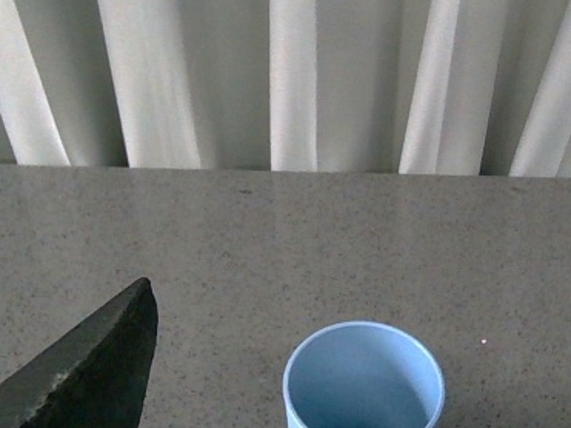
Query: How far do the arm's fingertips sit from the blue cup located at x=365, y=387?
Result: Around 0.272 m to the blue cup located at x=365, y=387.
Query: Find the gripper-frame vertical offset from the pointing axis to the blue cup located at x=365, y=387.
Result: The gripper's vertical error to the blue cup located at x=365, y=387, expressed in its own frame, is 0.215 m down.
